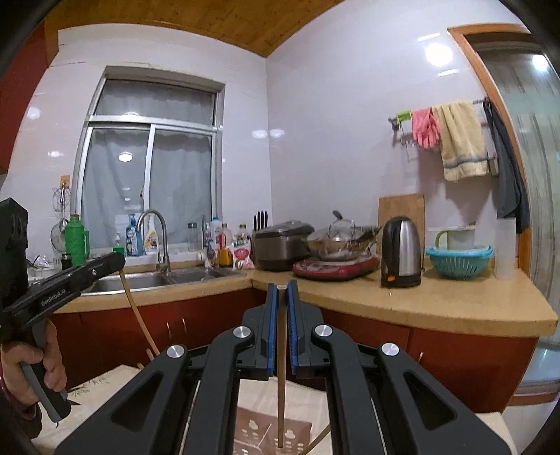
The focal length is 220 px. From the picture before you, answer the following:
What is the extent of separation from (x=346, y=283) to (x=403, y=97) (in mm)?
1016

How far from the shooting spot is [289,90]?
5.016 feet

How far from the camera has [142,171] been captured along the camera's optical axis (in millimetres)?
1278

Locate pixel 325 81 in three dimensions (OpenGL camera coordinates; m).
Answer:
(0.318, 1.114, -1.234)

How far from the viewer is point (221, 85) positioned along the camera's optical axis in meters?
1.50

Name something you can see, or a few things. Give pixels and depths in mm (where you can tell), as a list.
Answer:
- sink [140,282]
- rice cooker [280,245]: 1047 mm
- teal colander [459,263]: 530 mm
- corner counter [438,301]: 435 mm
- holder [294,434]
- kettle [401,250]: 594 mm

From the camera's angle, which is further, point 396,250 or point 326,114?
point 326,114

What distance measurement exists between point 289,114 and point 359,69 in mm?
698

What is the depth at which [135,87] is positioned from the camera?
117.2 cm

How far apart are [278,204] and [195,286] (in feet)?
3.47

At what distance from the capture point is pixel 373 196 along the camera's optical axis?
107.6 centimetres

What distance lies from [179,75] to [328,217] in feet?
5.39

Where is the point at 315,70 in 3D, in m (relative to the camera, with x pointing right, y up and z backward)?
(0.262, 1.288, -1.292)

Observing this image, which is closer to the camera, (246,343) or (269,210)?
(246,343)

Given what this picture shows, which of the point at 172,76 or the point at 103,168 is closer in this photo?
the point at 103,168

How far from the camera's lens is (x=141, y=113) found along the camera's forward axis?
1256 mm

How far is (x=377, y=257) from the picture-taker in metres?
0.92

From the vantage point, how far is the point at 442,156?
0.70 metres
